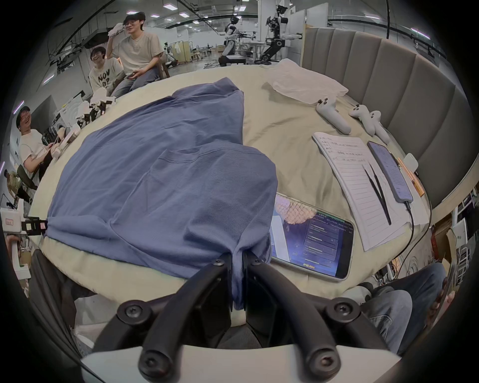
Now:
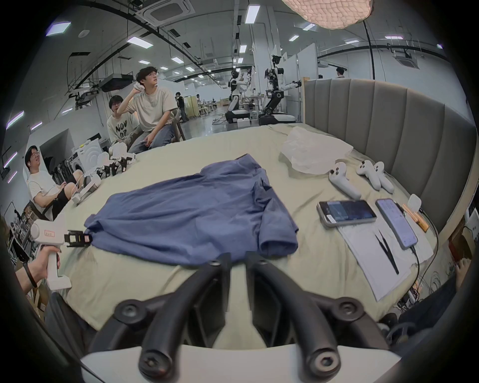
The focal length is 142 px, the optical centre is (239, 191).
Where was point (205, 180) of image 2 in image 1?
[176, 101]
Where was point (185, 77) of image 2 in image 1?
[178, 23]
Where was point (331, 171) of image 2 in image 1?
[319, 101]
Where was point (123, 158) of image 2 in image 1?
[102, 102]
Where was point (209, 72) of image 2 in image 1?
[206, 18]
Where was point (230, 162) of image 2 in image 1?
[206, 84]
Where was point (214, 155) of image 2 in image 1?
[194, 84]
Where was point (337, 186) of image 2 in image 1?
[324, 116]
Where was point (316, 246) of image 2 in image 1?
[289, 162]
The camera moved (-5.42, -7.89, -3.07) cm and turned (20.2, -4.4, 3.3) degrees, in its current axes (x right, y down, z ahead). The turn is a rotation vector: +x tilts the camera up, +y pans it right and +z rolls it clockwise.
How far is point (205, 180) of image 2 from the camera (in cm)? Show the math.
Match in image 1: (176, 101)
Lens distortion: too large to triangulate
Depth by eye: about 43.1 cm
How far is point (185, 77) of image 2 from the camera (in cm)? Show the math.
Match in image 1: (178, 23)
Lens distortion: too large to triangulate
Depth by eye: about 513.1 cm
